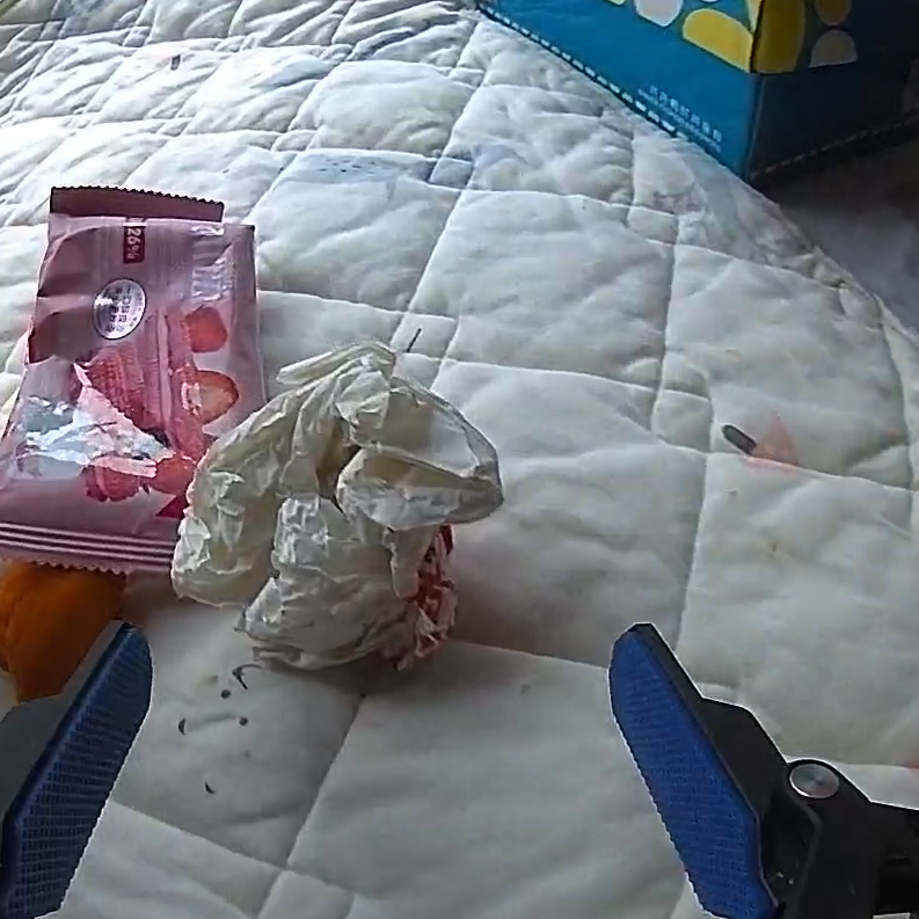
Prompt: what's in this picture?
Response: a gripper with blue pads is over a white quilted cloth with a pink snack packet, a crumpled whitish wad and part of something orange on it.

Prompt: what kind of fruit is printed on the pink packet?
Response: red strawberries

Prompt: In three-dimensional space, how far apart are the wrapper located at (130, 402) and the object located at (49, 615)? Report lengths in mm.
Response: Around 56 mm

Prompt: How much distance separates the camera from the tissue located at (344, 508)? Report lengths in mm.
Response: Around 128 mm

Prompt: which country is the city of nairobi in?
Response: kenya

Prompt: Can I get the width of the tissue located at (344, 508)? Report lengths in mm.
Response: Around 57 mm

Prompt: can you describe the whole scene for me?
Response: a white quilted cover is spread out with a shiny pink packet and a crumpled off-white wad lying on it, and something orange peeks out from under the packet. a blue box with yellow and white shapes sits at the top right, and dark little specks are scattered about. two blue-padded gripper jaws reach in from the bottom.

